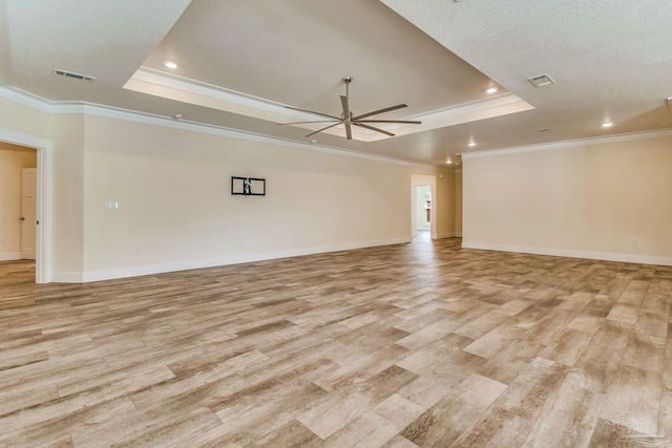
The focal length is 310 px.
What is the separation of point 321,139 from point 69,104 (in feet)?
14.4

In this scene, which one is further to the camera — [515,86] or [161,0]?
[515,86]

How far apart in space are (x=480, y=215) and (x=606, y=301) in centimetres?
521

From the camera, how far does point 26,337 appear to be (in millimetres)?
2791

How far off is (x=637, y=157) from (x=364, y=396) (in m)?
7.97

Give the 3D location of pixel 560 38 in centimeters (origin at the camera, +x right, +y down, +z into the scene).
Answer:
(208, -172, 290)

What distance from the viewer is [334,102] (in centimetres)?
541

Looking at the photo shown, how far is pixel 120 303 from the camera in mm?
3756

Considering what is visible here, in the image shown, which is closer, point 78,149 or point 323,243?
point 78,149

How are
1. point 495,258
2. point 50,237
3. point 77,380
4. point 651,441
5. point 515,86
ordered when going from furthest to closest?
point 495,258 > point 50,237 > point 515,86 > point 77,380 > point 651,441

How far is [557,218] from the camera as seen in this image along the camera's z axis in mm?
7500

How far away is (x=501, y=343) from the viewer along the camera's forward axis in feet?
8.68

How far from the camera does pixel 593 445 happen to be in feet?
4.94

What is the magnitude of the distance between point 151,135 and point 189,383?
188 inches

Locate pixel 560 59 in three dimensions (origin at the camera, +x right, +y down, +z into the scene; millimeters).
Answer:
(2367, -1740, 3311)

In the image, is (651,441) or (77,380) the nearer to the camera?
(651,441)

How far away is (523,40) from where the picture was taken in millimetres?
2947

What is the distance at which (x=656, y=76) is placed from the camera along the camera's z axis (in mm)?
3688

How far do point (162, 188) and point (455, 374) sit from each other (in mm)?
5399

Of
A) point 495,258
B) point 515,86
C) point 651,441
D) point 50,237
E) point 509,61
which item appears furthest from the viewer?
point 495,258

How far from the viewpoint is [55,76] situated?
3.77 m

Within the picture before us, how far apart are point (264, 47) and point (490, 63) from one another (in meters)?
2.54

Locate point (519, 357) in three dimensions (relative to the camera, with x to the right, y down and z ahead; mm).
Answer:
(1407, 1024, 2408)
